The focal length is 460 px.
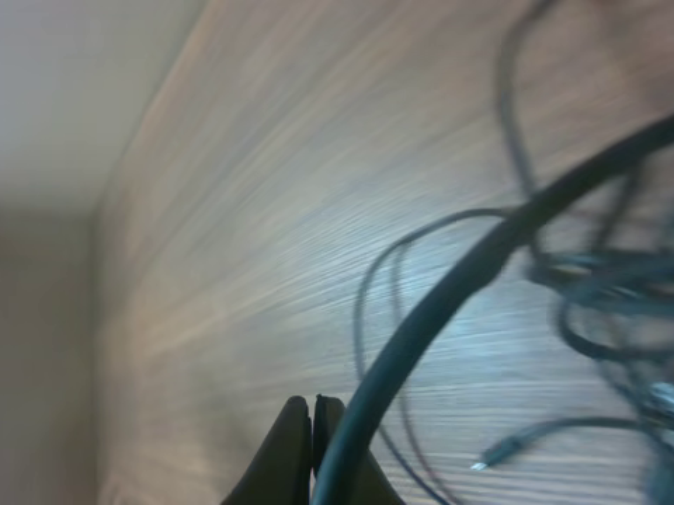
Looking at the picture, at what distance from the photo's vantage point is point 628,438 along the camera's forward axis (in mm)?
184

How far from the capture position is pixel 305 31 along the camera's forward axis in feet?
1.214

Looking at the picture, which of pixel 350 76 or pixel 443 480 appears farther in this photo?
pixel 350 76

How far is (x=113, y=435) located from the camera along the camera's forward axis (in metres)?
0.808

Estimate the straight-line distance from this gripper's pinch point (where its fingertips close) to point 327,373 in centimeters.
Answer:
24.4

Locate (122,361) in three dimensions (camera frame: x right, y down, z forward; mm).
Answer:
(-368, 187, 765)

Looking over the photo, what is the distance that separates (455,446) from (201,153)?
0.420 metres

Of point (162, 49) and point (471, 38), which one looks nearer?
point (471, 38)

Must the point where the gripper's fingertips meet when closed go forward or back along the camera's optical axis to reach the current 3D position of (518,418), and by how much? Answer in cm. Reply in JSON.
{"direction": "forward", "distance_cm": 12.5}

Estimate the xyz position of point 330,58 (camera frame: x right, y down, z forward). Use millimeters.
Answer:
(-5, -147, 342)

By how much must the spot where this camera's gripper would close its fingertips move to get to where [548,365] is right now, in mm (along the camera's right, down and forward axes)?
(100, 17, 115)

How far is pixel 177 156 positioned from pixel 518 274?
491 millimetres

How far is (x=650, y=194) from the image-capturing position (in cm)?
18.2

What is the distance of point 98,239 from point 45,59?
0.446 metres

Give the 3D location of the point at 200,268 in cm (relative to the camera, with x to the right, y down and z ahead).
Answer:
(-15.8, 1.9, 51.9)

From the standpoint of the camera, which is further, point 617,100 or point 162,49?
point 162,49

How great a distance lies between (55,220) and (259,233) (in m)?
0.795

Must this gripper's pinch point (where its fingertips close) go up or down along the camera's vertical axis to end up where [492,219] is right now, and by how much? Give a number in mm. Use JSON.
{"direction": "up", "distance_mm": 51}

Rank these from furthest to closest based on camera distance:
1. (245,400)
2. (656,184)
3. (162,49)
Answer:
(162,49) → (245,400) → (656,184)

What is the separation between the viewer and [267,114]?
16.24 inches

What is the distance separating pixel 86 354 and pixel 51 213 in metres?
0.319

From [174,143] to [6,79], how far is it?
0.258 m

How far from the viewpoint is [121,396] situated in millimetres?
766

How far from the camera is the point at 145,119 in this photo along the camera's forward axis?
0.707 meters

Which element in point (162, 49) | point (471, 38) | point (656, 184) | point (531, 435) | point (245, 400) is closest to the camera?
point (656, 184)

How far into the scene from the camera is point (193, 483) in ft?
1.694

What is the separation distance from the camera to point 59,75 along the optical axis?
0.613 meters
